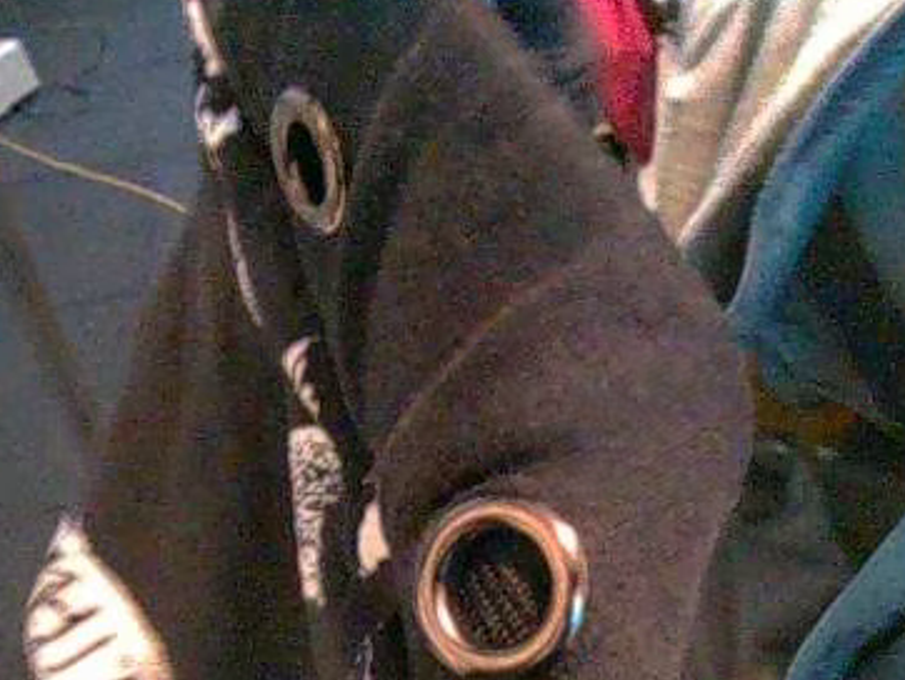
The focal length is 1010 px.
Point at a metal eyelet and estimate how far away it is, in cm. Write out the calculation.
Location: (316, 201)
Opposite edges: (295, 87), (319, 230)
Size in pixels = √((319 − 295)² + (230 − 87)²) = 145 px
Actual size ≈ 1.5 cm
Distance from the camera = focal length × actual size ÷ size in pixels = 1010 × 1.5 ÷ 145 = 10.4 cm
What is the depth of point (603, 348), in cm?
6.8
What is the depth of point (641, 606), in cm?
6.7
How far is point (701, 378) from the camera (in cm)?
6.8
